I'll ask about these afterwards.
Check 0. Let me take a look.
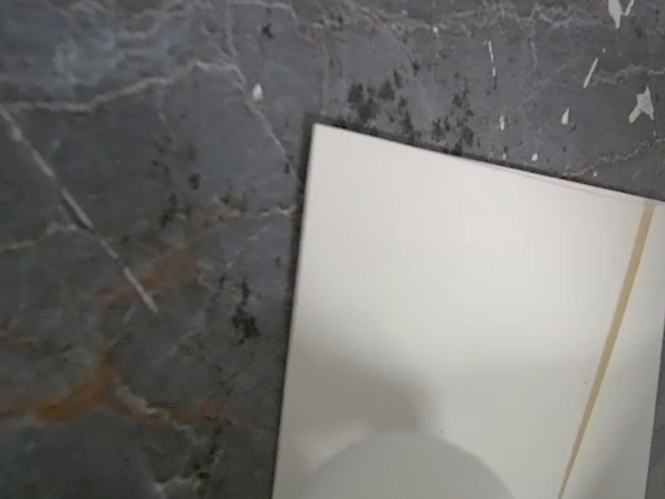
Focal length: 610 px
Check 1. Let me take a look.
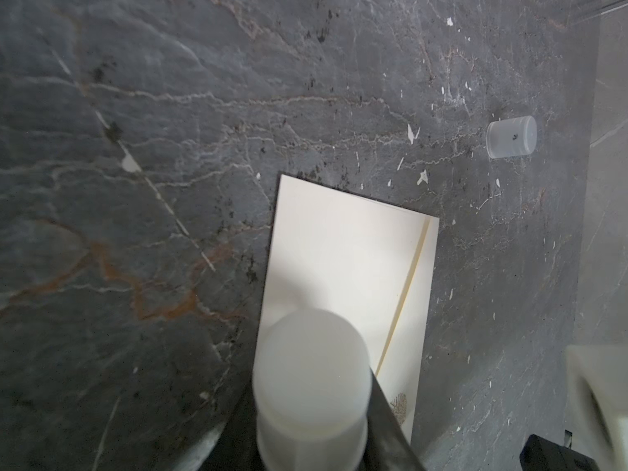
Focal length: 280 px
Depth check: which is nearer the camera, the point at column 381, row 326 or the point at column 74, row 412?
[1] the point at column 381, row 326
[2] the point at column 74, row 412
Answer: 2
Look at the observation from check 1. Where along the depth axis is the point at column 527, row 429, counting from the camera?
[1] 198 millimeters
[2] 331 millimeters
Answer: 2
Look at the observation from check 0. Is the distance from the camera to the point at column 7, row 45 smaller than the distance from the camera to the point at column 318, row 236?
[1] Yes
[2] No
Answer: 1
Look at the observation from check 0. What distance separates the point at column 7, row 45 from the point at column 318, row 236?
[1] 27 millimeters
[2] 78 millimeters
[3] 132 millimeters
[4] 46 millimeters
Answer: 4
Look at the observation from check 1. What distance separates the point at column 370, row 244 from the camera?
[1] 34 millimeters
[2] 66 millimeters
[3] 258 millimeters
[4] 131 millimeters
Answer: 4
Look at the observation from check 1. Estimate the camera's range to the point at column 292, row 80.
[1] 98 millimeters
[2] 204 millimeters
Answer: 1
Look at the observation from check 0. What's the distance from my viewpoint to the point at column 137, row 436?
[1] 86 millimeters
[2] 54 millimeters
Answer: 1
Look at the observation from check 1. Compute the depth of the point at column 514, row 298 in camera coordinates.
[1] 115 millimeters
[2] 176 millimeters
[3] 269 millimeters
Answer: 3
